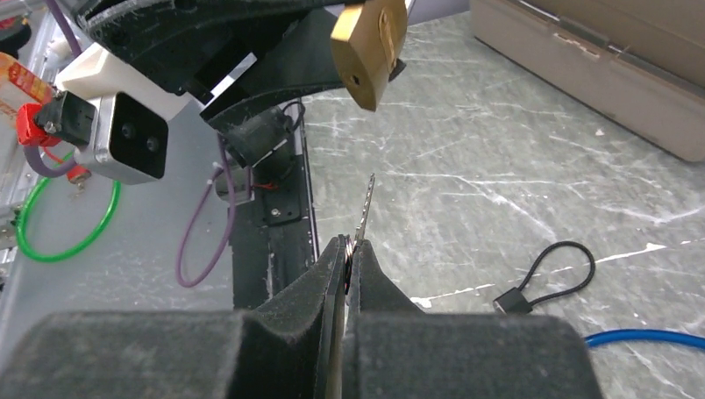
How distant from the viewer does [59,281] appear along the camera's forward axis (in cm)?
60.2

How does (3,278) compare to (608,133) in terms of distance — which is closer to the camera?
(608,133)

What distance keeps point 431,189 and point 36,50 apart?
1.009 meters

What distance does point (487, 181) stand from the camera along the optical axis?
1.768 feet

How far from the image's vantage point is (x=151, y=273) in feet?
1.888

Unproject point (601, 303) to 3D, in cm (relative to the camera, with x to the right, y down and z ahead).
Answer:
(29.5, 12.4, 43.7)

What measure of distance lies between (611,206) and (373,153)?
340 millimetres

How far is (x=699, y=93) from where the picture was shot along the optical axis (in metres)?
0.411

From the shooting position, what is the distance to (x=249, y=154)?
19.66 inches

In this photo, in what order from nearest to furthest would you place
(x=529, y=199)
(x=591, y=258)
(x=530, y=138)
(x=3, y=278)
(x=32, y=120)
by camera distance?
(x=32, y=120), (x=591, y=258), (x=529, y=199), (x=530, y=138), (x=3, y=278)

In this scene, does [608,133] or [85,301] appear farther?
[85,301]

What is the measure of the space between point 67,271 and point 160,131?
52.5 cm

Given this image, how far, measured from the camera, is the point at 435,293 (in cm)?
48.2

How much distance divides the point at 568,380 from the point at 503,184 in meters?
0.541

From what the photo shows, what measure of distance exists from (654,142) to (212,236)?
64.8 centimetres

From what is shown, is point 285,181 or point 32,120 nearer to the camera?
point 32,120

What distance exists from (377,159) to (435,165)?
0.295 feet

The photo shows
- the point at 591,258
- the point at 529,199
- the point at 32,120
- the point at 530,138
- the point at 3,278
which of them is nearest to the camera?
the point at 32,120

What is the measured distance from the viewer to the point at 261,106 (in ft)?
0.776

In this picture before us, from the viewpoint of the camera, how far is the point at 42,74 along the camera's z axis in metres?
0.879

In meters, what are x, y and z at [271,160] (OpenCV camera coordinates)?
(-0.120, -0.058, 0.571)

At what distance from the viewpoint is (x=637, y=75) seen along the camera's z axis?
0.451 meters

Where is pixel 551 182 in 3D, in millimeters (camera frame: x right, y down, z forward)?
(277, -23, 518)
